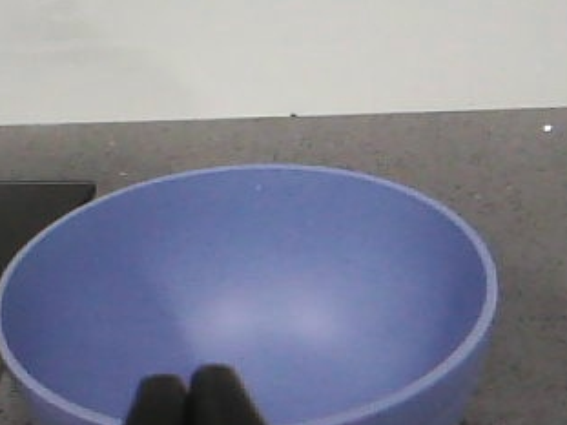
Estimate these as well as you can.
Query: Give the depth of the point at (28,39) relative to the camera. A rough figure will do.
Result: 22 inches
Query: Compute the depth of the point at (226,274) in camera coordinates. A rough figure will do.
Result: 14 inches
Query: depth of the point at (205,10) relative to the point at (556,269), how much more
A rough figure will do.
Result: 6 inches
Query: Can you tell if the point at (272,296) is closer to the camera than the point at (392,137)?
Result: yes
Query: Find the distance between the point at (126,278) and the camera. A rough figure will do.
Result: 13 inches
